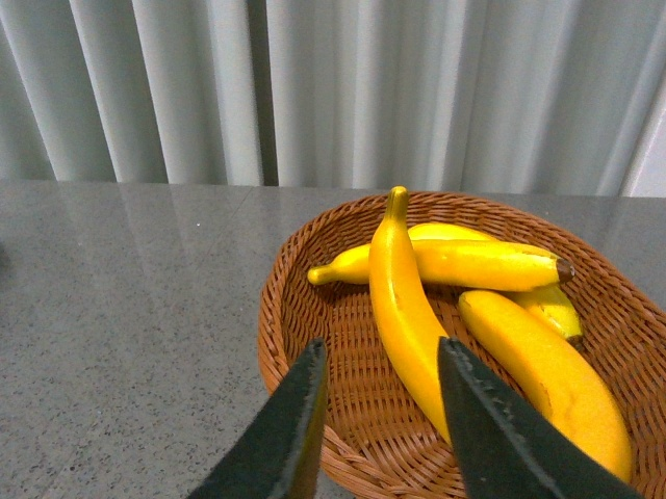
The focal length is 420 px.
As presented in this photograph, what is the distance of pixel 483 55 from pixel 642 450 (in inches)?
20.05

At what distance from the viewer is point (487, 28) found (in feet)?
1.781

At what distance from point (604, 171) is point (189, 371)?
0.634m

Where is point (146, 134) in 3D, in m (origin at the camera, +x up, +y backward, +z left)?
(0.185, -0.632, 0.288)

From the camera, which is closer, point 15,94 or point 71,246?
point 71,246

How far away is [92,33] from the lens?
0.544 m

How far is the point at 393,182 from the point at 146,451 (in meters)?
0.520

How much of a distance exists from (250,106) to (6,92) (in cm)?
37.0

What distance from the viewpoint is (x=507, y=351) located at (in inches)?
10.81

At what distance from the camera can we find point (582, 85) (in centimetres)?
57.0

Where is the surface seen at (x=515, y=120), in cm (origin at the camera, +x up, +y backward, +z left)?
(19.5, -59.6, -26.3)

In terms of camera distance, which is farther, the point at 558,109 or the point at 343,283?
the point at 558,109

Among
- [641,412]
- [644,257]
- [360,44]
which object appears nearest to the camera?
[641,412]

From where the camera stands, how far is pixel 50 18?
0.550 m

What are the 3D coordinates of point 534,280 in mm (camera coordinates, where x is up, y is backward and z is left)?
(-18, -291, -142)

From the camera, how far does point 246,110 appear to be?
587 mm

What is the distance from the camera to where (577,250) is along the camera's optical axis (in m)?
0.336

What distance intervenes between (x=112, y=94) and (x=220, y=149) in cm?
16.4

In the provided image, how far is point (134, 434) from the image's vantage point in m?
0.258

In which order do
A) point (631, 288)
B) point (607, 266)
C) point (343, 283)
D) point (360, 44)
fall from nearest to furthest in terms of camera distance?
point (631, 288) < point (607, 266) < point (343, 283) < point (360, 44)

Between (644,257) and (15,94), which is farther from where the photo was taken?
(15,94)

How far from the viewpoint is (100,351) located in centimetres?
32.0

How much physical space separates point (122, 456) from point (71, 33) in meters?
0.583
